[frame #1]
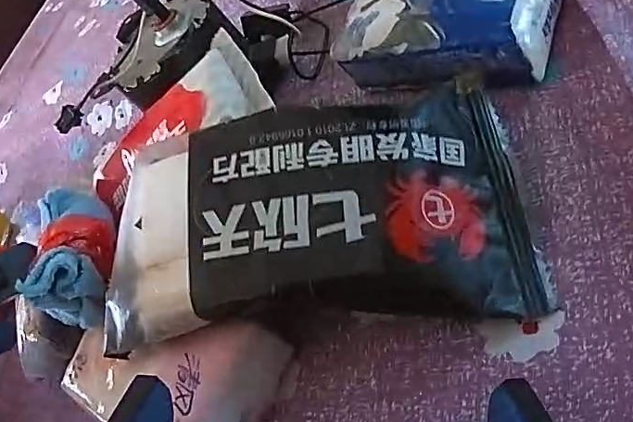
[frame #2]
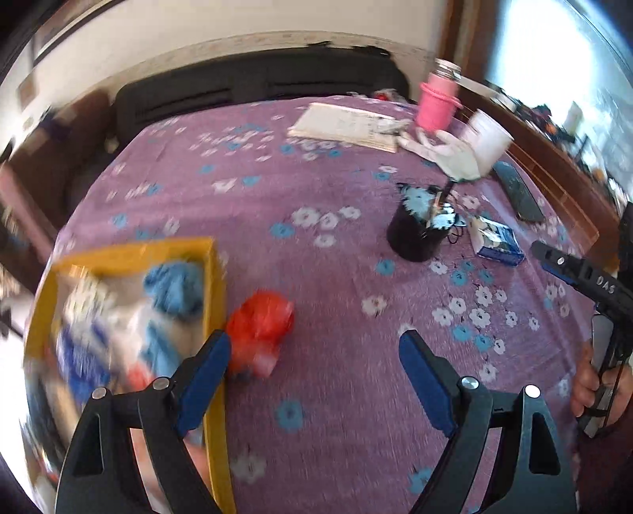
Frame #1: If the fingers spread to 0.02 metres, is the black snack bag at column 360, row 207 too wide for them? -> Yep
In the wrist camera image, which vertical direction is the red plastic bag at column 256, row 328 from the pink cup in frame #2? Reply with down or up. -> Down
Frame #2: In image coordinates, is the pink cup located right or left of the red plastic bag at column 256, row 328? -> Right
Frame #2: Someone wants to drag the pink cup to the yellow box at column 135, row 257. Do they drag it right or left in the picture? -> Left
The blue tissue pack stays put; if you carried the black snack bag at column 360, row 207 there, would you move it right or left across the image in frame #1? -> Right
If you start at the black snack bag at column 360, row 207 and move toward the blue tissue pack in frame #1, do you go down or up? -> Up
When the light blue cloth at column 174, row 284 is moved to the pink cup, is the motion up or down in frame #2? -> Up
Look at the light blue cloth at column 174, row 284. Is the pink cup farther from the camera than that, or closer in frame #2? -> Farther
